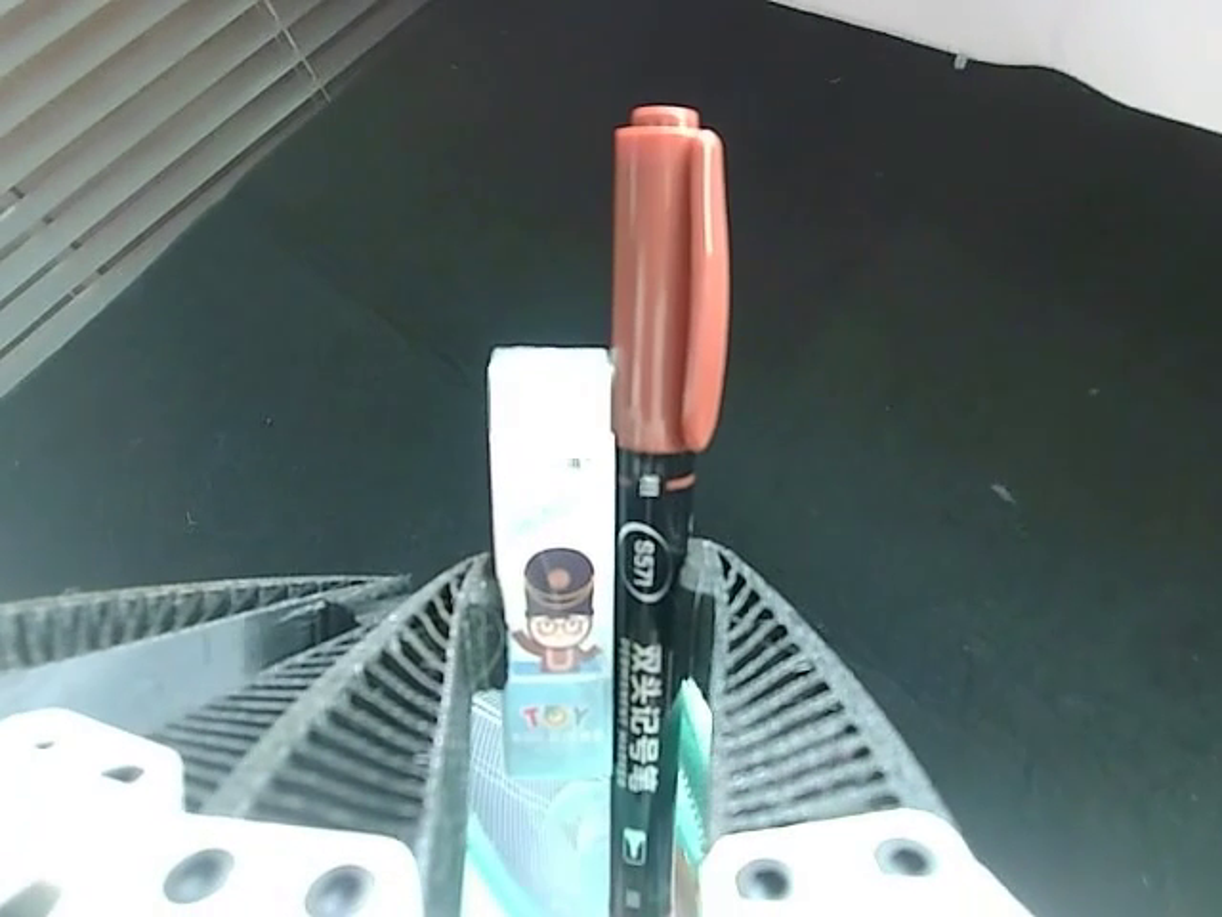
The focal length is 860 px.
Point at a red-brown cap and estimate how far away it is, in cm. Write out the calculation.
Pixel: (673, 234)
Endpoints: (671, 107), (671, 453)
Size in pixels = 453 - 107 = 346 px
Actual size ~ 4.6 cm
Depth = focal length * actual size / size in pixels = 860 * 4.6 / 346 = 11.4 cm
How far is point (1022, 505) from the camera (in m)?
0.358
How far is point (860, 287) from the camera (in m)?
0.433
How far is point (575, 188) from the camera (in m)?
0.523
